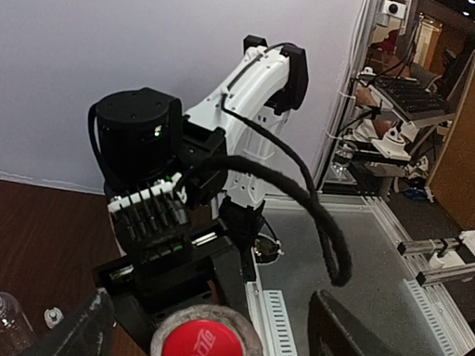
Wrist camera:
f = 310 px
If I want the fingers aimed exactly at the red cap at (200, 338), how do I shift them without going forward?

Move 0.3 centimetres to the left and 1.2 centimetres down.

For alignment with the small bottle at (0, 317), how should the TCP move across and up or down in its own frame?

The sideways and vertical offset from the gripper's axis to the small bottle at (0, 317) is 25.5 centimetres to the left and 22.0 centimetres down.

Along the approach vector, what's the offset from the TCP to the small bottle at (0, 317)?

10.7 centimetres in the pointing direction.

